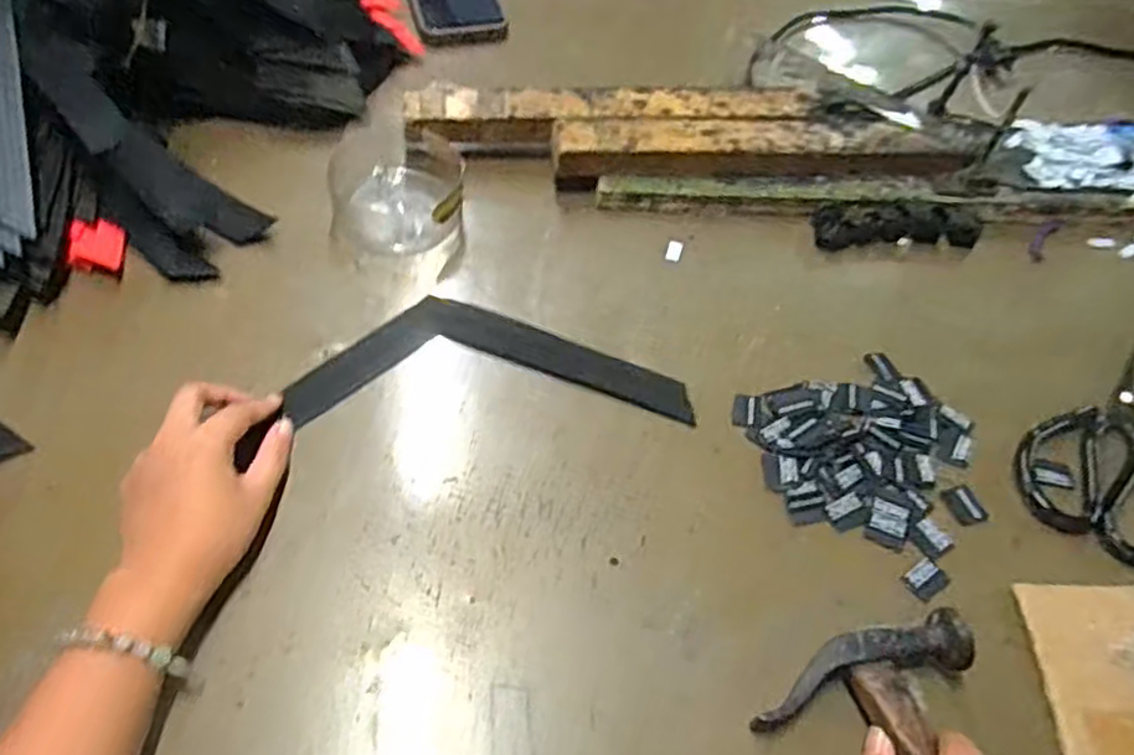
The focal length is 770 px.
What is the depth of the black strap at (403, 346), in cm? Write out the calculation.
Edges: (238, 443), (691, 400)
Actual size ≈ 30.6 cm
Size in pixels = sqrt((691 - 238)^2 + (443 - 400)^2) = 455 px
Distance from the camera = focal length * actual size / size in pixels = 770 * 30.6 / 455 = 51.8 cm
